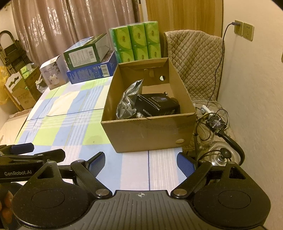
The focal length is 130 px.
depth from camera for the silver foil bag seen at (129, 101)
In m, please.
0.384 meters
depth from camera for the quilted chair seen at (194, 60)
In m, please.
0.737 meters
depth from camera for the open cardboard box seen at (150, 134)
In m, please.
0.313 meters
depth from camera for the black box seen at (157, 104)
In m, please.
0.345 meters
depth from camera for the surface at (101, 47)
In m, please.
0.637 meters
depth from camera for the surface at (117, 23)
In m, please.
1.218 meters
